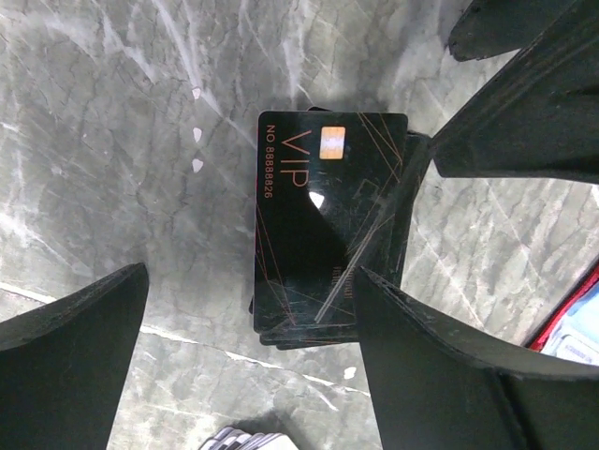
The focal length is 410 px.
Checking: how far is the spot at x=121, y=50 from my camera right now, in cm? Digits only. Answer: 12.1
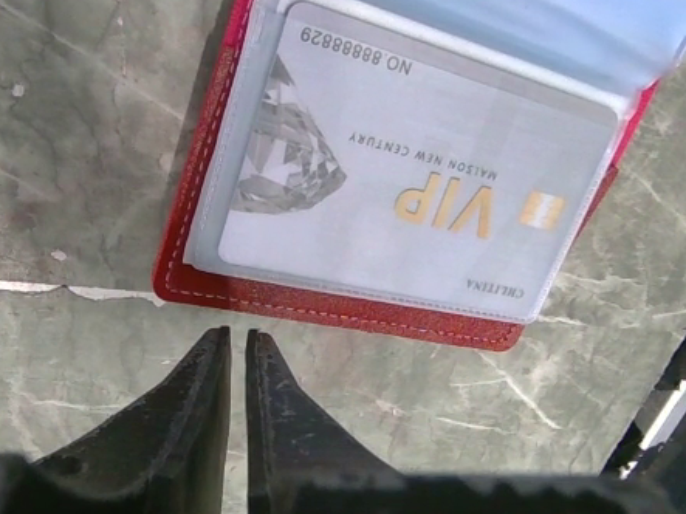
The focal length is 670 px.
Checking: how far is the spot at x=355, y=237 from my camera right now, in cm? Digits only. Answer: 15.0
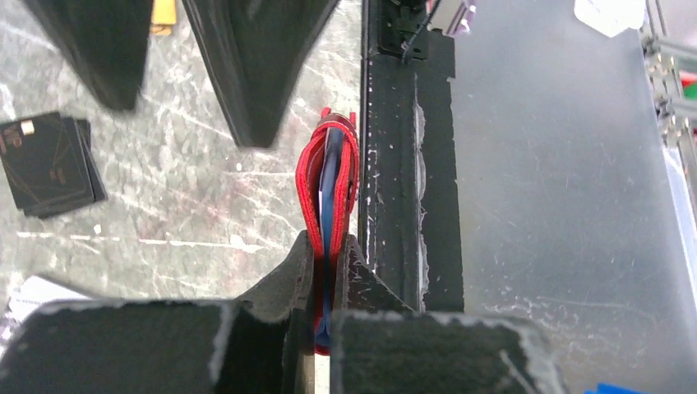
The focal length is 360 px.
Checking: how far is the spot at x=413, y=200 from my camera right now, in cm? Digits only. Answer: 42.3
